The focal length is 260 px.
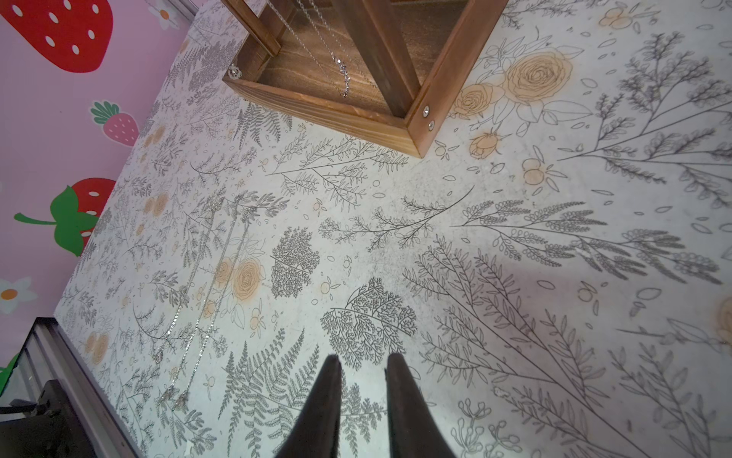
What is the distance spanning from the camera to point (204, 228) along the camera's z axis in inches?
12.79

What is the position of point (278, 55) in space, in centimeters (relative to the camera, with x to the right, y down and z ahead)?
(-11.6, -22.0, 36.0)

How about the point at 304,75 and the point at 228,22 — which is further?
the point at 228,22

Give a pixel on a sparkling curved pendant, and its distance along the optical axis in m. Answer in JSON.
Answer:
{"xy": [346, 77], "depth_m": 0.277}

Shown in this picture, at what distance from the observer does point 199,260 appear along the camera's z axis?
310mm

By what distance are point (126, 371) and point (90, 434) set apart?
0.07 meters

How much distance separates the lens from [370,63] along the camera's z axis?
15.0 cm

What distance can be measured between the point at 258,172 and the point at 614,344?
0.32m

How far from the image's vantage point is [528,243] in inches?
5.98

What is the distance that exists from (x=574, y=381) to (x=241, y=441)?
0.23m

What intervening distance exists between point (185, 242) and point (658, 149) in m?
0.44

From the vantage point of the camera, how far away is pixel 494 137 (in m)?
0.18

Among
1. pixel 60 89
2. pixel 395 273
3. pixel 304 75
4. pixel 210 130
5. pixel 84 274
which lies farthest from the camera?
pixel 60 89

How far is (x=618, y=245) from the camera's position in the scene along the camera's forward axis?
0.436ft

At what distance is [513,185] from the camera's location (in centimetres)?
16.6

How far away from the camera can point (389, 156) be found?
220 mm

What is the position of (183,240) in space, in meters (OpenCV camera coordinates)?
(-0.237, 0.020, 0.341)

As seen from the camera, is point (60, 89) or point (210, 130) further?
point (60, 89)
